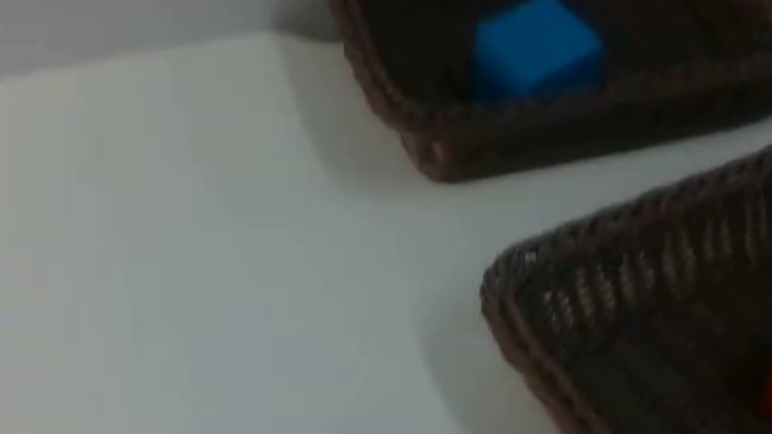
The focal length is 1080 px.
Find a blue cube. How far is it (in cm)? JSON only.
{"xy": [534, 52], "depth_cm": 57.5}
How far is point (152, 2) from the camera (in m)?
0.658
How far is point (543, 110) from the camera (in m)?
0.547
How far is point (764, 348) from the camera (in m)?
0.525
